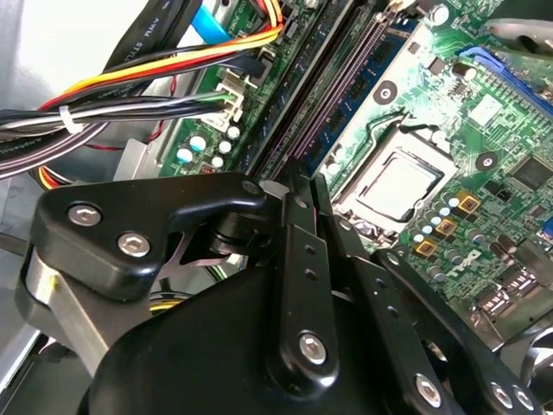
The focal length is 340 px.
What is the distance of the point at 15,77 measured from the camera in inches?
6.79

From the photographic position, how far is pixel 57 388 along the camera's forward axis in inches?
7.80

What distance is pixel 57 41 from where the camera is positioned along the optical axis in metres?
0.164

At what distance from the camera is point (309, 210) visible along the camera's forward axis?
12.7 cm

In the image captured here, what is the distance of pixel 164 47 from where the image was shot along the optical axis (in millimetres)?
110

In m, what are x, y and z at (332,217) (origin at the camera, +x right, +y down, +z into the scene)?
(0.022, 0.005, 0.134)

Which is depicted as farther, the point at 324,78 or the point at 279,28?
the point at 324,78

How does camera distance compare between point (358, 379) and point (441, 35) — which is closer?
point (358, 379)

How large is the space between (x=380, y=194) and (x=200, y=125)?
0.342ft

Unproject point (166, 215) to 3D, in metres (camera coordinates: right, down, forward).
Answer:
(-0.028, 0.003, 0.087)

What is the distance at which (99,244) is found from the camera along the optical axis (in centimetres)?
7.0

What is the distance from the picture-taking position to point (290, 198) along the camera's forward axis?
0.127 metres

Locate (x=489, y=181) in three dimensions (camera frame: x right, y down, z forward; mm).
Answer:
(125, -13, 197)

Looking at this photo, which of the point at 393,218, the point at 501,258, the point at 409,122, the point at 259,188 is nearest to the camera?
the point at 259,188

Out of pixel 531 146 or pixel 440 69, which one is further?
pixel 531 146

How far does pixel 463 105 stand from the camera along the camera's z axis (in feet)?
0.565

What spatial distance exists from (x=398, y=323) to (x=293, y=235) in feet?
0.119

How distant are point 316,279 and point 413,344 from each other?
0.088 feet

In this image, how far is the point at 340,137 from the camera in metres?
0.162

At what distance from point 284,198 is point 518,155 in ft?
0.486

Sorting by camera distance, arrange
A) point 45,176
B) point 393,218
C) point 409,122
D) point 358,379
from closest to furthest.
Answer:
1. point 358,379
2. point 45,176
3. point 409,122
4. point 393,218

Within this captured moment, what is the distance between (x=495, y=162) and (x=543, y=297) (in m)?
0.103

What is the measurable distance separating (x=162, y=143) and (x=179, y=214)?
4.19 inches
